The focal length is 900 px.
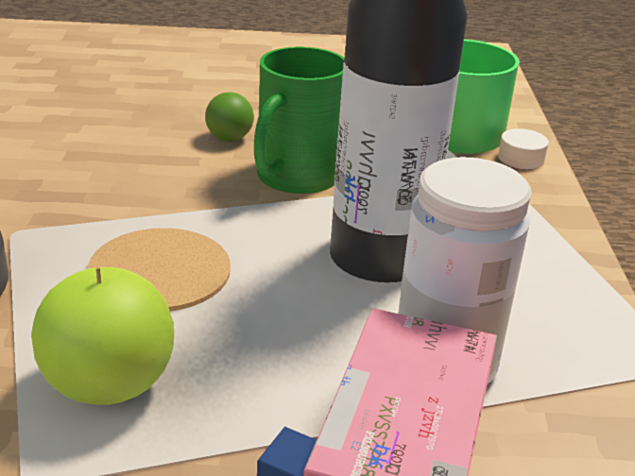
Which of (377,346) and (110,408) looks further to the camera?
(110,408)

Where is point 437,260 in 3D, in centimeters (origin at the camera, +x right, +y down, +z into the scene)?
(6.6, 1.2, 49.5)

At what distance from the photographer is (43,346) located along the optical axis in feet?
1.588

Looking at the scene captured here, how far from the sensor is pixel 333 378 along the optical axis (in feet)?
1.808

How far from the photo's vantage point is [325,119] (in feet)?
2.350

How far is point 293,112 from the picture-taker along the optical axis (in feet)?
2.324

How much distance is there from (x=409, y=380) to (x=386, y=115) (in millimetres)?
195

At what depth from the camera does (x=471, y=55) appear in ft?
2.841

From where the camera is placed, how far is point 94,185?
0.739 meters

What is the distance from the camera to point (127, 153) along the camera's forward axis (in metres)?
0.791

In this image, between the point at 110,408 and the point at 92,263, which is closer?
the point at 110,408

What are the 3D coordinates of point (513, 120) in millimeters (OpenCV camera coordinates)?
(194, -117, 895)

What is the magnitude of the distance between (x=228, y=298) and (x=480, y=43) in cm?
39.7

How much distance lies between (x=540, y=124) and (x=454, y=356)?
1.586 feet

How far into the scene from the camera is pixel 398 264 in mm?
634

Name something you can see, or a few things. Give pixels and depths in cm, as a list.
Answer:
- cylinder (523, 148): 79.5 cm
- coaster (169, 263): 63.9 cm
- jar (466, 246): 48.4 cm
- ball (229, 116): 79.2 cm

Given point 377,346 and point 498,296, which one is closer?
point 377,346

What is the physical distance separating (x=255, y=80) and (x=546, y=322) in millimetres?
458
